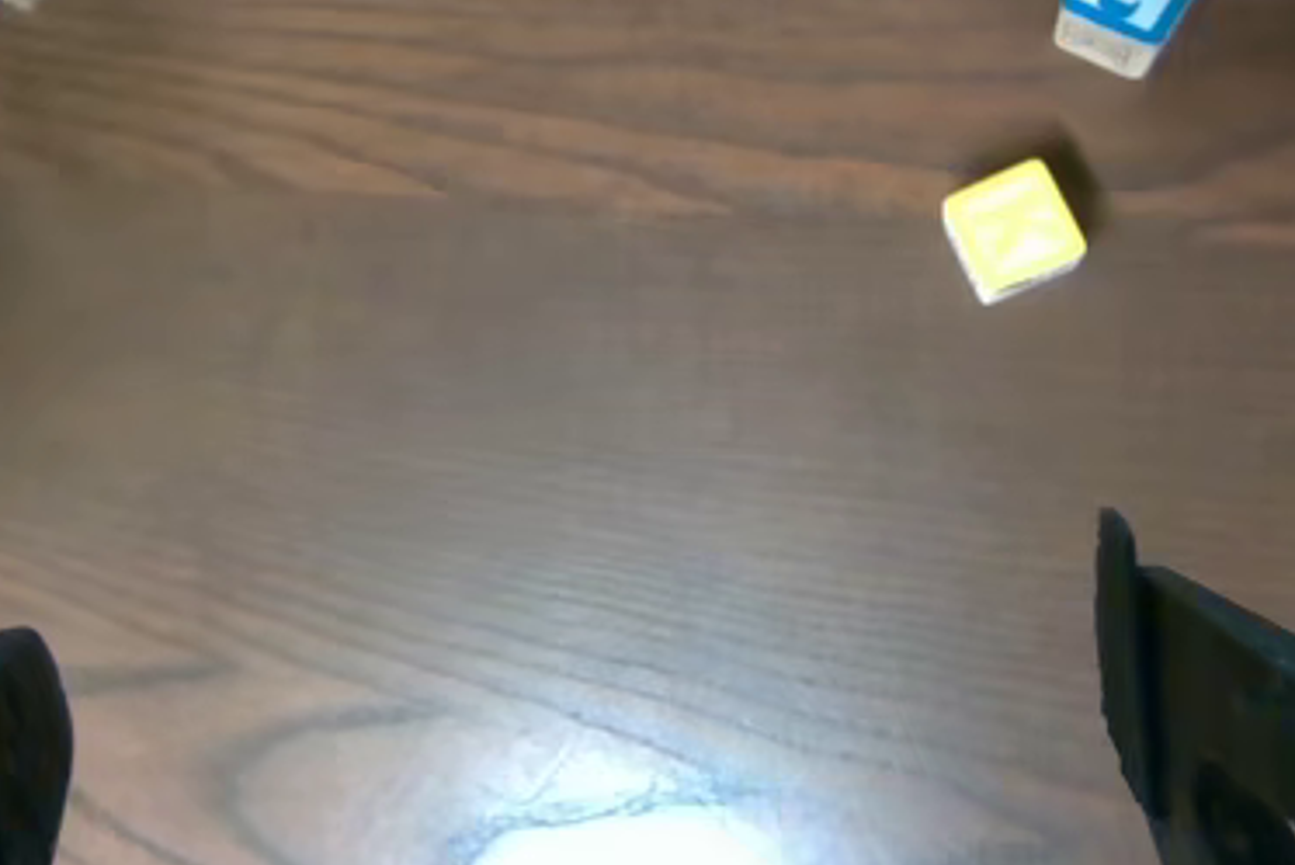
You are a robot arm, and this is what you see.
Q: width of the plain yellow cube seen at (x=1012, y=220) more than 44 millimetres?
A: nope
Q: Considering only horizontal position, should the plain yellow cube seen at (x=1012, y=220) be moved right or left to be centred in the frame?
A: left
